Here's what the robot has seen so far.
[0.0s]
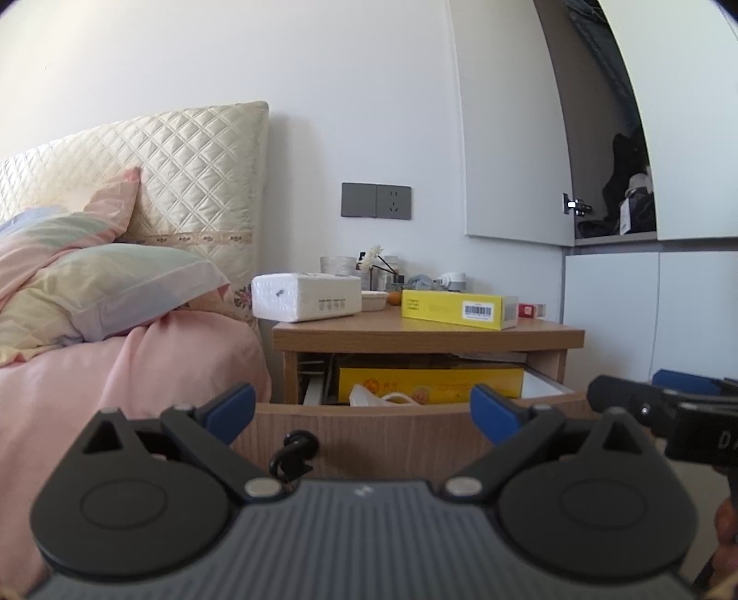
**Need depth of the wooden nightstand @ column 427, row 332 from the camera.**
~0.373 meters

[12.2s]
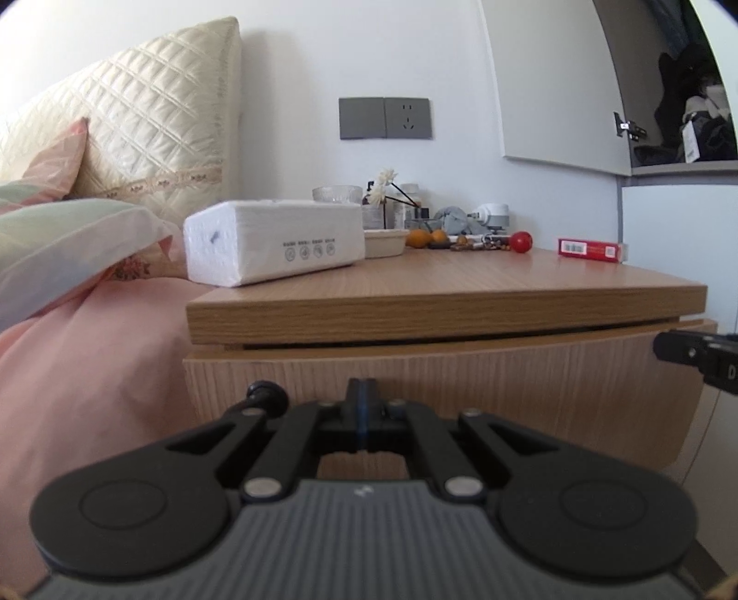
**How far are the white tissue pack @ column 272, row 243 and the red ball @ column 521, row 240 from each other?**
~0.320 meters

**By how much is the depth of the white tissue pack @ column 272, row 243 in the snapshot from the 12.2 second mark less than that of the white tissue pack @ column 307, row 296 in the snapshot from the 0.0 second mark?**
0.181 meters

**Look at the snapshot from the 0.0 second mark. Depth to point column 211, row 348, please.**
~0.417 meters

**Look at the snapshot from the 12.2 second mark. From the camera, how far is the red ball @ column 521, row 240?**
~0.402 meters

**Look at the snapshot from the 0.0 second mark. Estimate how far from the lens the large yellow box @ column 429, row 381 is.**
~0.434 meters

